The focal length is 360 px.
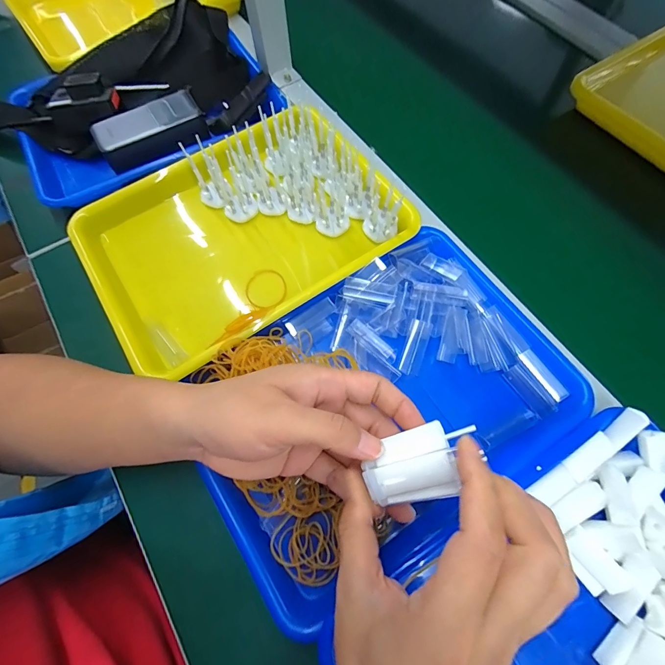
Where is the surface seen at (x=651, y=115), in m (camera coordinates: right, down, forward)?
(0.447, -0.305, 0.508)

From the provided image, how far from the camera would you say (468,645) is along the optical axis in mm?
158

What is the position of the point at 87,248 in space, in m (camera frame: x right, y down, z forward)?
(-0.292, -0.101, 0.432)

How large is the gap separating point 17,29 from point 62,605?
0.879m

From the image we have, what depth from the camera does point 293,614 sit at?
280 millimetres

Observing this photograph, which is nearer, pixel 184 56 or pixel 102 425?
pixel 102 425

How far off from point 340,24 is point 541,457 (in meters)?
0.728

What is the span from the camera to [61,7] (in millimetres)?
651

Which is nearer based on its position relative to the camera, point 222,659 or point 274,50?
point 222,659

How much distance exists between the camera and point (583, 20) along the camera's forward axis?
0.692 meters

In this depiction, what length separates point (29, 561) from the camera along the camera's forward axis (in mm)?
247

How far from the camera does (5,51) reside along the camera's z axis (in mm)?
629

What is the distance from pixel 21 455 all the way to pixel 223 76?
20.32 inches

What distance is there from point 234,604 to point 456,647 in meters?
0.238

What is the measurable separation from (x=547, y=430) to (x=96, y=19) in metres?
1.008

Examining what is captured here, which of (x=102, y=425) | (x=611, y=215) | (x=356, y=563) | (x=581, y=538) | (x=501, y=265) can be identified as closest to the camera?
(x=356, y=563)

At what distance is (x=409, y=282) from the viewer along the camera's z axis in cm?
37.6

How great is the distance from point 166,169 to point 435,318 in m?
0.361

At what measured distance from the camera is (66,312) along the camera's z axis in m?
0.445

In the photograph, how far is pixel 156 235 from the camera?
0.455 metres

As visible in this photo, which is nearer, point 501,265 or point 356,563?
point 356,563

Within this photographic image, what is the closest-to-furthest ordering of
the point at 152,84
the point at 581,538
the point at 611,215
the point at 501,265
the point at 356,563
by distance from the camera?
the point at 356,563
the point at 581,538
the point at 152,84
the point at 611,215
the point at 501,265

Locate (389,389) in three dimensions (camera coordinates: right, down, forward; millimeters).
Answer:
(42, 42, 270)
